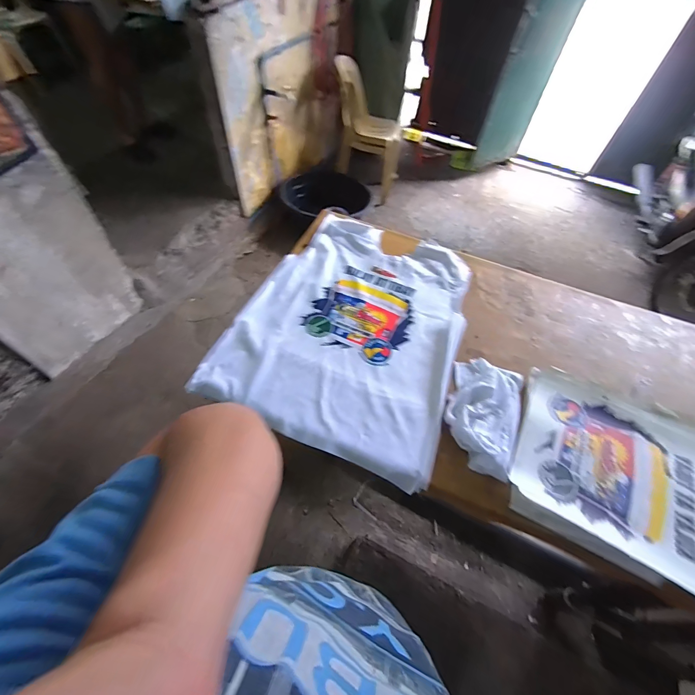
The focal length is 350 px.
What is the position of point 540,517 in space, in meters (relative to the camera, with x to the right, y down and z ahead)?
(0.350, 0.308, 0.640)

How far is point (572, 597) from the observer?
3.740 feet

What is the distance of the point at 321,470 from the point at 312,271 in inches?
32.55

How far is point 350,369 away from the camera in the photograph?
0.834 meters

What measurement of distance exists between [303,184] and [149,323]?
1366mm

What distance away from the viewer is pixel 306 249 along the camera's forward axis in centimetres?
106.2

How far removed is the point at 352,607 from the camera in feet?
1.156

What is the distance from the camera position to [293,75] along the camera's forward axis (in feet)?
6.519

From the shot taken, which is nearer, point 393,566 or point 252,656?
point 252,656

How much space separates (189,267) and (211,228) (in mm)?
329

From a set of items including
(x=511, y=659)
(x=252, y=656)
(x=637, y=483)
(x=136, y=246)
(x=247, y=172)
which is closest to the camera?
(x=252, y=656)

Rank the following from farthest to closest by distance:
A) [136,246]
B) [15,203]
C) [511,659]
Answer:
1. [136,246]
2. [15,203]
3. [511,659]

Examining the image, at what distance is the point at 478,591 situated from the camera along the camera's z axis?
46.34 inches

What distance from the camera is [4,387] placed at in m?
1.358

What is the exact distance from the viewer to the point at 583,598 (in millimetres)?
1125

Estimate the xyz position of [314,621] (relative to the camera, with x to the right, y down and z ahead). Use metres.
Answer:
(-0.025, 0.208, 0.268)

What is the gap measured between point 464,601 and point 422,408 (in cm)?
77.0

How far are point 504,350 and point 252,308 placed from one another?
66.2 centimetres

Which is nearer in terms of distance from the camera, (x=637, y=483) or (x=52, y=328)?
(x=637, y=483)

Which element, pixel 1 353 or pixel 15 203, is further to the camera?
pixel 1 353

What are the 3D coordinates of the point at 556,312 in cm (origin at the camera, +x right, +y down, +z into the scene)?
(59.5, -9.9, 100.5)

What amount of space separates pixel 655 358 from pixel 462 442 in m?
0.653

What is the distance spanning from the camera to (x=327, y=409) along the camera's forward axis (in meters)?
0.774
